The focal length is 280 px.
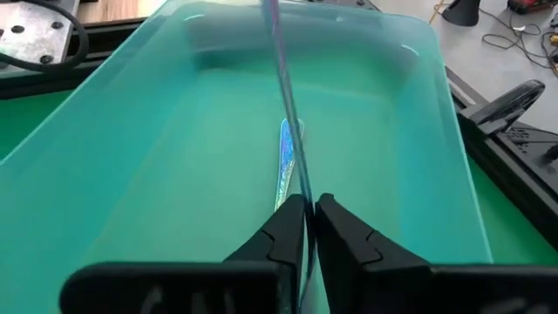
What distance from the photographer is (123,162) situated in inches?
7.00

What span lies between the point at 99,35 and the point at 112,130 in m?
0.144

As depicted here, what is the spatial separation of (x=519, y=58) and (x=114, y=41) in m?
2.435

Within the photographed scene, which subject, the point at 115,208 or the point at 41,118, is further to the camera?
the point at 41,118

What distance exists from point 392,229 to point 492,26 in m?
2.660

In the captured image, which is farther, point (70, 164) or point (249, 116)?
point (249, 116)

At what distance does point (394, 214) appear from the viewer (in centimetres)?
18.4

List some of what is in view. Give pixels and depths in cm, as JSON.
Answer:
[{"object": "iridescent blue utensil", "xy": [288, 139], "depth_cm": 21.3}]

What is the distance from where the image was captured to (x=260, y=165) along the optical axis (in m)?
0.202

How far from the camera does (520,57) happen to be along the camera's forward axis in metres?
1.874

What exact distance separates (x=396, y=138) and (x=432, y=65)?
0.060 meters

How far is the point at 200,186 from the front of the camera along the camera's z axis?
188 millimetres

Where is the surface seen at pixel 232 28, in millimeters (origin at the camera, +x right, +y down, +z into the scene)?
(-42, -113, 246)

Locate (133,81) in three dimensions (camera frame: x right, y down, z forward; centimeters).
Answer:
(-9.3, -4.9, 17.9)

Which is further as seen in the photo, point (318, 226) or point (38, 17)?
point (38, 17)

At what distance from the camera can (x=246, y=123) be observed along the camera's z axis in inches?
8.84

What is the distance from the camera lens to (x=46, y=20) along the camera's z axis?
0.241 metres

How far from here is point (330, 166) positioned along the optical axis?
8.17 inches
